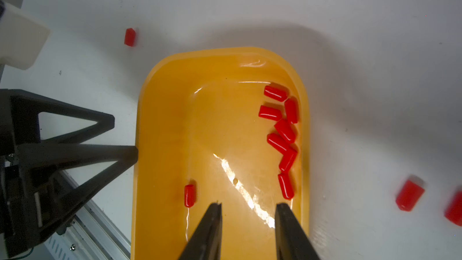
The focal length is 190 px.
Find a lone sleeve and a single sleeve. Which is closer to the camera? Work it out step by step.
Lone sleeve: pixel (188, 194), depth ≈ 23.0 cm
Single sleeve: pixel (129, 37), depth ≈ 28.0 cm
Comparison: 23.0 < 28.0
Closer: lone sleeve
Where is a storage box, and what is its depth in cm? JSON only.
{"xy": [142, 110], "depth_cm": 19.2}
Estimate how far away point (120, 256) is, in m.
0.275
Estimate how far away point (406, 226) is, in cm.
16.5
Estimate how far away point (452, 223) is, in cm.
15.5
